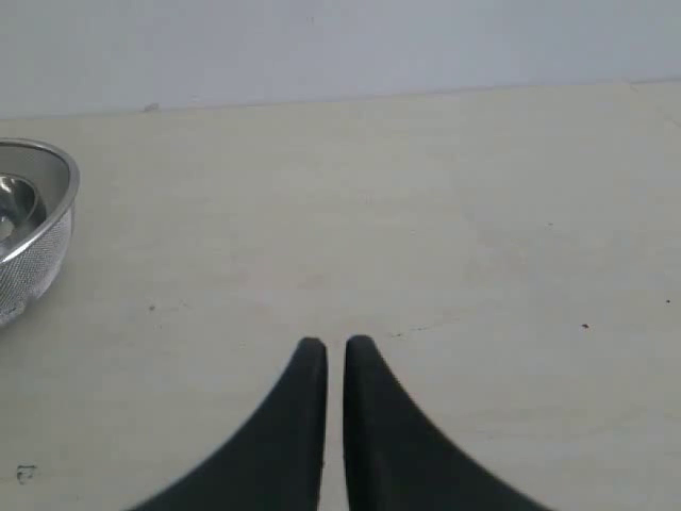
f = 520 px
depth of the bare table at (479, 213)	0.464 meters.
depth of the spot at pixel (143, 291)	0.403 meters.
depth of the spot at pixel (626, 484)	0.267 meters.
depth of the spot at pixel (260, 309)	0.381 meters.
